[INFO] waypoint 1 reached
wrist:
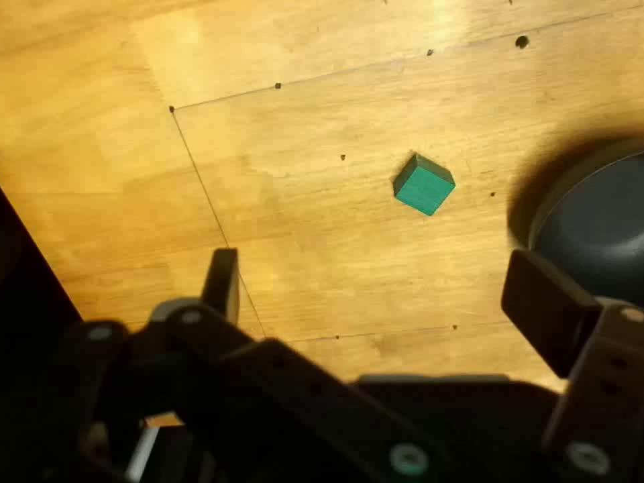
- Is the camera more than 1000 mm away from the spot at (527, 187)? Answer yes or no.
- No.
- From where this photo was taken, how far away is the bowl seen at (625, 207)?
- The depth of the bowl seen at (625, 207) is 504 mm.
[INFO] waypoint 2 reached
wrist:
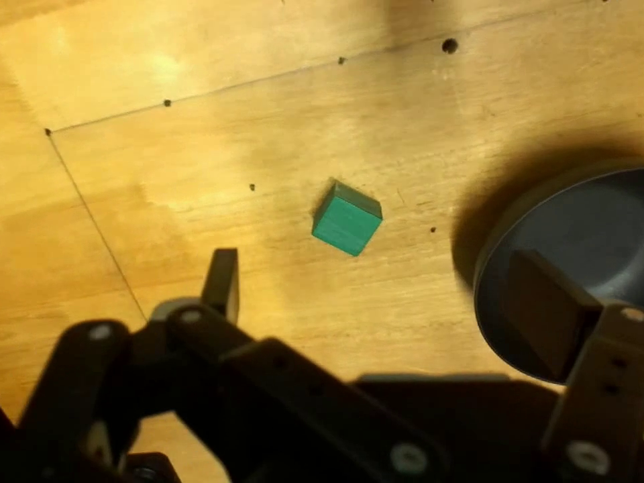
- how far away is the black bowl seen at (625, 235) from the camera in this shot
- The camera sees the black bowl seen at (625, 235) at a depth of 418 mm.
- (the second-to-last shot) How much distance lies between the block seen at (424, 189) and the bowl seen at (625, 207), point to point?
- The Euclidean distance from the block seen at (424, 189) to the bowl seen at (625, 207) measures 202 mm.
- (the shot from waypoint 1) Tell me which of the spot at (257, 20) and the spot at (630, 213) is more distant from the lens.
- Between the spot at (257, 20) and the spot at (630, 213), the object deeper in the scene is the spot at (630, 213).
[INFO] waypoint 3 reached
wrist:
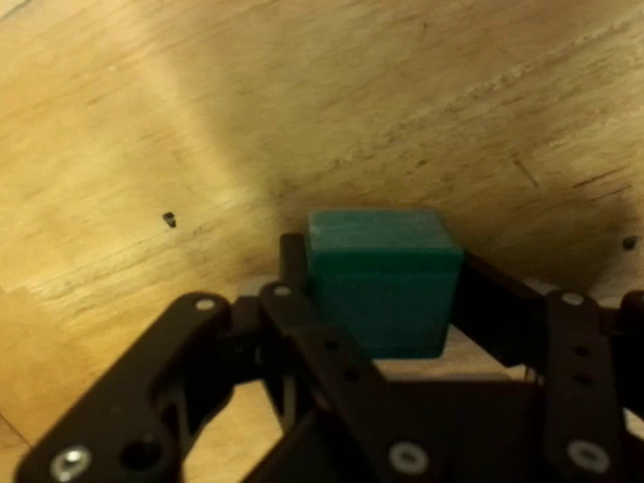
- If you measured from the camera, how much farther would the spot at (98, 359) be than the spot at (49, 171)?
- The depth of the spot at (98, 359) exceeds that of the spot at (49, 171) by 38 mm.
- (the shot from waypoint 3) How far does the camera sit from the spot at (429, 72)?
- The depth of the spot at (429, 72) is 149 mm.
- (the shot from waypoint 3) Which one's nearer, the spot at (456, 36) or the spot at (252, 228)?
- Depth-wise, of the spot at (456, 36) and the spot at (252, 228), the nearer is the spot at (456, 36).
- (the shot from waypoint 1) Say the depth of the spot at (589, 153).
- The spot at (589, 153) has a depth from the camera of 481 mm.
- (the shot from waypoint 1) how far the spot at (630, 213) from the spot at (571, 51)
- In the real scene, the spot at (630, 213) and the spot at (571, 51) are separated by 178 mm, point to point.
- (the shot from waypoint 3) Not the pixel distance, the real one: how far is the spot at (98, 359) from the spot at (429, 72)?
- As the crow flies, the spot at (98, 359) to the spot at (429, 72) is 178 mm.
